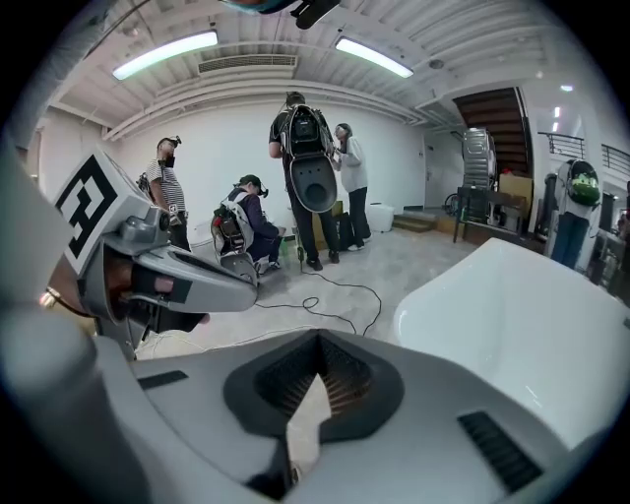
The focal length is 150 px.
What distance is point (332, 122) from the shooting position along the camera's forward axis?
218.5cm

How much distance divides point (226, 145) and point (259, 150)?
531 millimetres

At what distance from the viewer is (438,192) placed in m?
3.73

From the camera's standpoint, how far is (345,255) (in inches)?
72.08

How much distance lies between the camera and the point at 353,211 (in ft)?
5.91

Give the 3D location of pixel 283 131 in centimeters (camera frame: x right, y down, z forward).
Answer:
(-27.5, -95.6, 93.5)

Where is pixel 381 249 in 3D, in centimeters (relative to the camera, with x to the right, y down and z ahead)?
(82.9, -7.7, 191.1)

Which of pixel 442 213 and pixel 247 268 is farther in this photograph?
pixel 442 213

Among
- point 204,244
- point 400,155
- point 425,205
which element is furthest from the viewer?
point 425,205

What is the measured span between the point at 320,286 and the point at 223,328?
80.6cm

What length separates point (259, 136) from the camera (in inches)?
75.52

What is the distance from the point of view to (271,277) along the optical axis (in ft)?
4.88

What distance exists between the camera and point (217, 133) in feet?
5.45

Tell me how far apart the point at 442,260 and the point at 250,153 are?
3090 mm

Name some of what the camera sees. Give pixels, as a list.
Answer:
- tub [522,316]

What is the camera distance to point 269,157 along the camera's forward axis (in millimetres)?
2104

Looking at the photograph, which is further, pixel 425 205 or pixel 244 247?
pixel 425 205

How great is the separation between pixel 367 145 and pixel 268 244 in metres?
2.86
